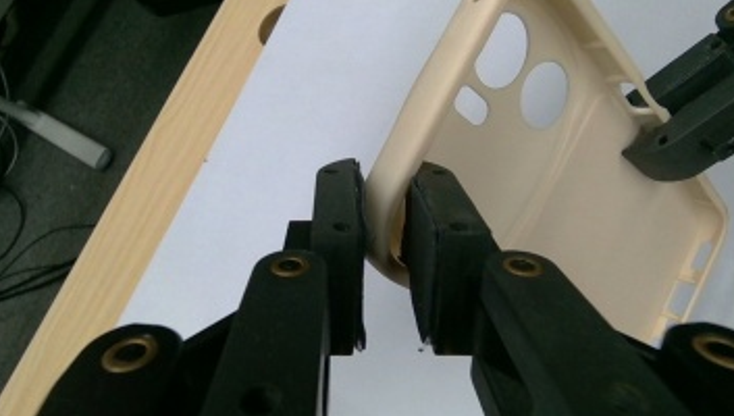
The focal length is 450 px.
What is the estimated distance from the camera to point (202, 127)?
0.412 m

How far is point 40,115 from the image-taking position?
136.4 cm

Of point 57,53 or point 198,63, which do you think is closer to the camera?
point 198,63

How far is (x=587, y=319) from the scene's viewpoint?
63 mm

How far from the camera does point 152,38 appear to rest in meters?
1.374

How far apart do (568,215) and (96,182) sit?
1400 millimetres

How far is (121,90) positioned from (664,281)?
150.1cm

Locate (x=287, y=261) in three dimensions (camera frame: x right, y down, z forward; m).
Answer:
(-0.014, 0.009, 0.078)

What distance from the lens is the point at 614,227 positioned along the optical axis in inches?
7.10

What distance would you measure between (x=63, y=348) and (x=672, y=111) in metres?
0.467

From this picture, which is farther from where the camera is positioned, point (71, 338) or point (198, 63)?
point (198, 63)

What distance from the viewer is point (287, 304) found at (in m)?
0.067

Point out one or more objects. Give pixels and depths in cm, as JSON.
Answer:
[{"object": "case", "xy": [579, 148], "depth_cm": 16.2}]

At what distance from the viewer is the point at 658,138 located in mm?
150

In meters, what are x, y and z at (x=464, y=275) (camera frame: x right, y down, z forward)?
(0.017, 0.012, 0.082)

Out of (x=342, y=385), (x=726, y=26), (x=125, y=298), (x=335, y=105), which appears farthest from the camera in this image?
(x=125, y=298)

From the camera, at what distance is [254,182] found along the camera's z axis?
35.3 cm

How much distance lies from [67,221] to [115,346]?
4.794 feet
